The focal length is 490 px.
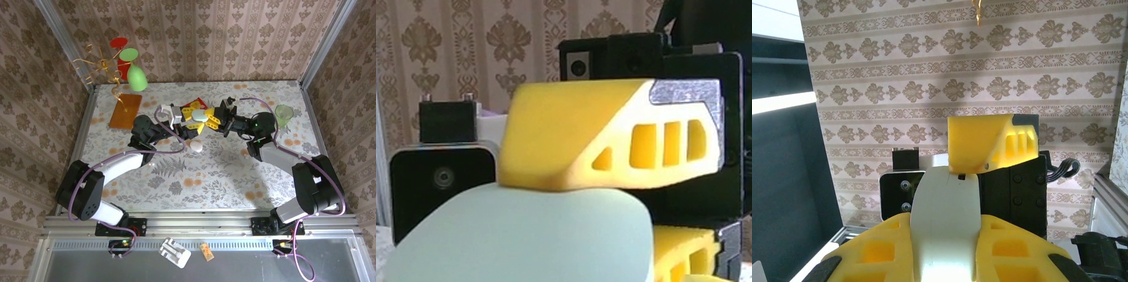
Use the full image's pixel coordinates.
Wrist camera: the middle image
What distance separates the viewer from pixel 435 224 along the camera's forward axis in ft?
0.266

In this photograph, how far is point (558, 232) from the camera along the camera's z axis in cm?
7.9

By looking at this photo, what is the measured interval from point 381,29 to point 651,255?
76.0cm

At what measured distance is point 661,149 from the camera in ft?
0.383

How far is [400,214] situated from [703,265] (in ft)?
0.366

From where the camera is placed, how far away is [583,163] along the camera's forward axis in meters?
0.097

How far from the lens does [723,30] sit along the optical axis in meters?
0.220

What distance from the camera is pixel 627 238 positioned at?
79 mm

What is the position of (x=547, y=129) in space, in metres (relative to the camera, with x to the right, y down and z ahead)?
(-0.004, -0.003, 0.104)

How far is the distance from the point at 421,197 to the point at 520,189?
0.101 m

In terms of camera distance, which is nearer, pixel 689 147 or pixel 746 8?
pixel 689 147

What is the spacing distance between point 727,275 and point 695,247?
23 millimetres

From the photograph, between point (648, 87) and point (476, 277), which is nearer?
point (476, 277)

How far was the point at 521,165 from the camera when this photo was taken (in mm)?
98

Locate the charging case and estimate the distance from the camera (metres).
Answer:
[513, 262], 0.070 metres

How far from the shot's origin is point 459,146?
184mm

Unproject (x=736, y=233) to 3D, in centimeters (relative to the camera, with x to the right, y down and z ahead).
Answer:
(5.1, 2.8, 15.0)

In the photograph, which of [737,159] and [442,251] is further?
[737,159]
